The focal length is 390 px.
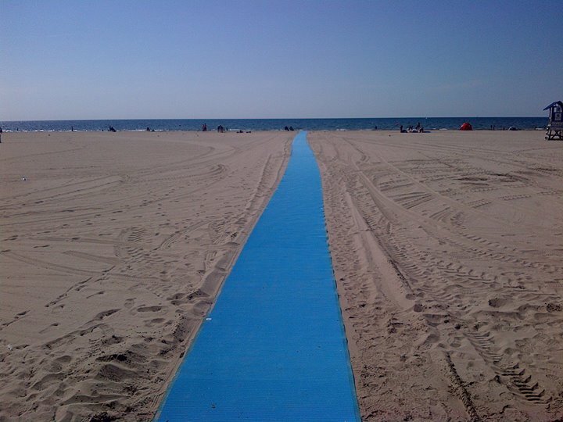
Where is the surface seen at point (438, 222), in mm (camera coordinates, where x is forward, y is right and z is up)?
(7754, 3109, -225)

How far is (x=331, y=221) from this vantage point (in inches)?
306

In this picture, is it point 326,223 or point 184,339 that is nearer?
point 184,339

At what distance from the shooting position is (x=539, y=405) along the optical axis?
9.47 feet

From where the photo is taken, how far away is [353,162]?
1670cm

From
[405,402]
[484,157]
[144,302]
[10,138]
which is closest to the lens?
[405,402]

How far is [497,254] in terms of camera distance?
595 centimetres

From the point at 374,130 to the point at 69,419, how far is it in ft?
161

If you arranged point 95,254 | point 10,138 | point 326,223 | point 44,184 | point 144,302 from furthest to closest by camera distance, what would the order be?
point 10,138
point 44,184
point 326,223
point 95,254
point 144,302

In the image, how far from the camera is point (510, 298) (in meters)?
4.52

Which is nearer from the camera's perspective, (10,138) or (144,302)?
(144,302)

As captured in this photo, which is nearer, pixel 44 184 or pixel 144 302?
pixel 144 302

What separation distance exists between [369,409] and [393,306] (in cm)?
166

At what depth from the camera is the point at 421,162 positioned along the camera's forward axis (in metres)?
16.3

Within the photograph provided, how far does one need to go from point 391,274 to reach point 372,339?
5.27 ft

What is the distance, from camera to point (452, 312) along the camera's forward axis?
166 inches

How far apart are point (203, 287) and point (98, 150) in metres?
22.2

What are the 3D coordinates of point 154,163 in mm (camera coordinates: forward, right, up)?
(17344, -5637, 2099)

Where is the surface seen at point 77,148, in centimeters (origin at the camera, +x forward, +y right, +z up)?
(2492, -1303, 396)

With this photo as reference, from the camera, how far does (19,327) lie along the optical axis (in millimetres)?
4004

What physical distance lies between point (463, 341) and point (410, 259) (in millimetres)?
2191

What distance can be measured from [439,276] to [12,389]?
4.72 m

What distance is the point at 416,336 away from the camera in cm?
377
